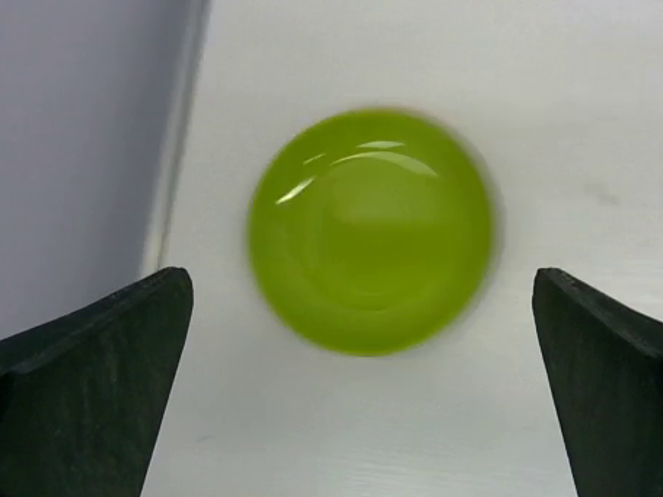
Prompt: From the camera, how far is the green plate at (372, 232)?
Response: 15.0 in

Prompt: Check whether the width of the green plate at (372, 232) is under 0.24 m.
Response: Yes

